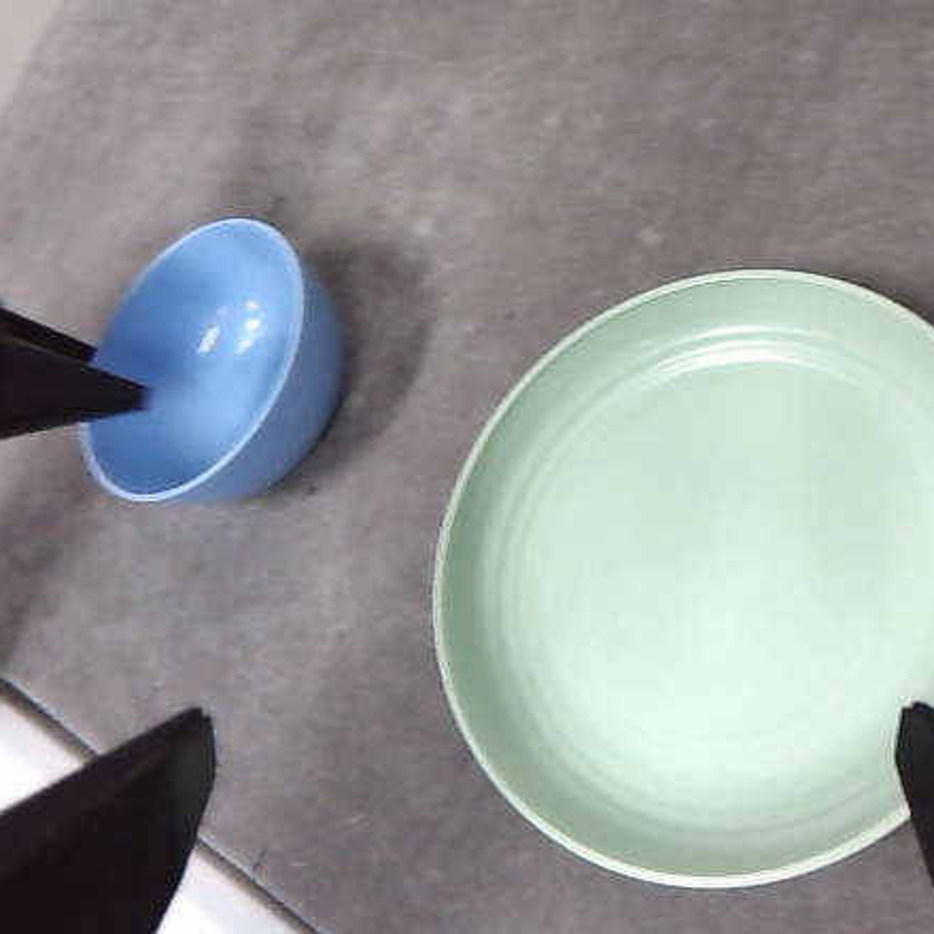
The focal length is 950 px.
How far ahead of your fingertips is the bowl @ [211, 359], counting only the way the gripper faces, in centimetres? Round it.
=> 38 centimetres.
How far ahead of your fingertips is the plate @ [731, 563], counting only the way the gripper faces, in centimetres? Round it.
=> 19 centimetres.
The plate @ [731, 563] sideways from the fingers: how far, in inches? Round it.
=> Right by 2 inches.
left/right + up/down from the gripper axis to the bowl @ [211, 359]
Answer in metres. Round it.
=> Left by 0.17 metres; down by 0.03 metres.
